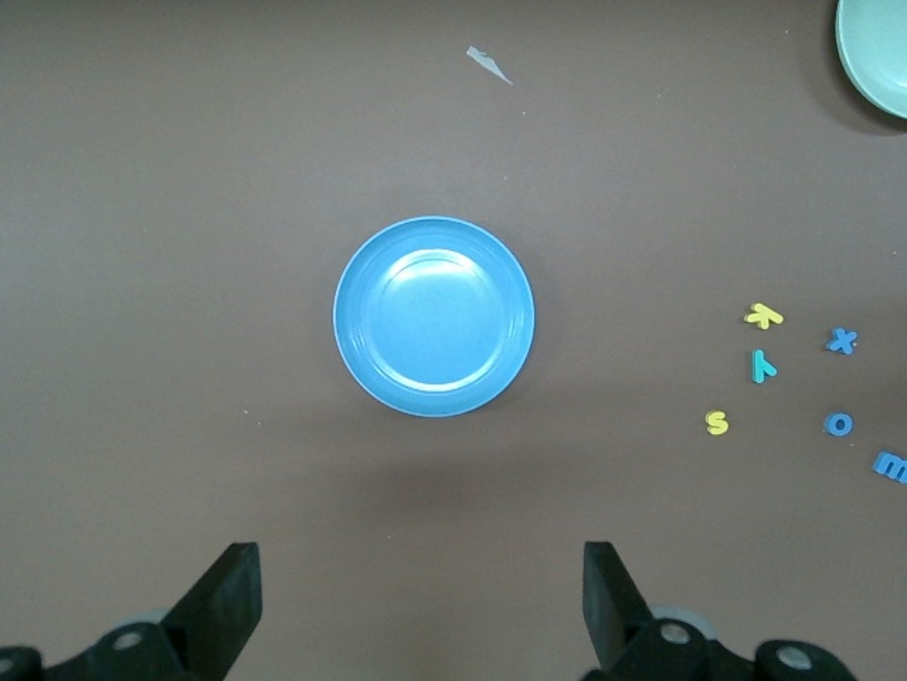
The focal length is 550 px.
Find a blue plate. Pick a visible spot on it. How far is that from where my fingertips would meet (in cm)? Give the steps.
Where the fingertips would meet: pixel (423, 554), depth ~ 16.4 cm
Blue plate: pixel (432, 304), depth ~ 55.4 cm
Ahead = object depth - fingertip depth = 55.4 - 16.4 = 39.0 cm
Right of the fingertips ~ -1.5 cm
Down from the fingertips ~ -10.5 cm
Distance = sqrt(ahead**2 + right**2 + down**2) = sqrt(39.0**2 + (-1.5)**2 + (-10.5)**2) = 40.4 cm
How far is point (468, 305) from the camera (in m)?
0.55
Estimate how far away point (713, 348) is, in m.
0.57
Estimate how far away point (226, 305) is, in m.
0.56
